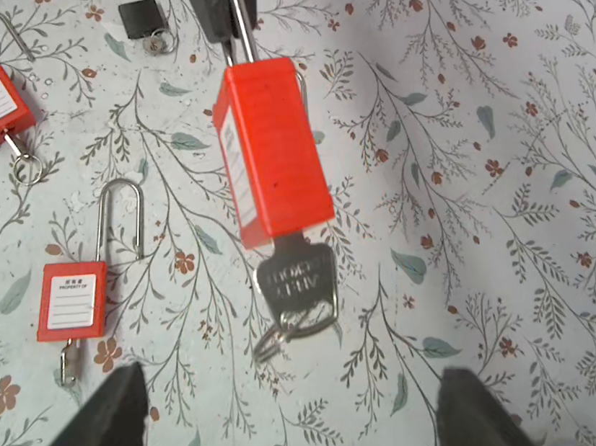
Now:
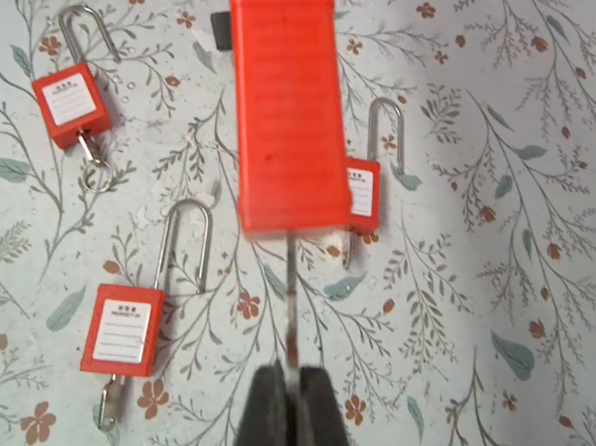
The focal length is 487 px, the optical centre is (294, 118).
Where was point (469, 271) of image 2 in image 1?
[369, 204]
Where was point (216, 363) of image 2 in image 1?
[161, 315]
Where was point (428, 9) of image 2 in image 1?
out of view
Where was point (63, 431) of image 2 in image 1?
[29, 396]
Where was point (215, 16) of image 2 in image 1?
[122, 8]
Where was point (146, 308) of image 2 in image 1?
[91, 278]
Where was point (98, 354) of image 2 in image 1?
[52, 324]
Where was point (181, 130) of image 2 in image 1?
[103, 118]
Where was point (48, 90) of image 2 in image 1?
out of view
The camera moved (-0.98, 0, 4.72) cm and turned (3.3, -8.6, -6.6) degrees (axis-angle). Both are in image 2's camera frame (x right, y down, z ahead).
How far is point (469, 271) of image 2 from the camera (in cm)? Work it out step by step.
Same point in image 1: (369, 204)
Lens distortion: small, but non-square pixels can throw off triangulation
Depth ≈ 34.4 cm
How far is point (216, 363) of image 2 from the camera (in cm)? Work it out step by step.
Same point in image 1: (161, 315)
Lens distortion: small, but non-square pixels can throw off triangulation
Depth ≈ 30.0 cm
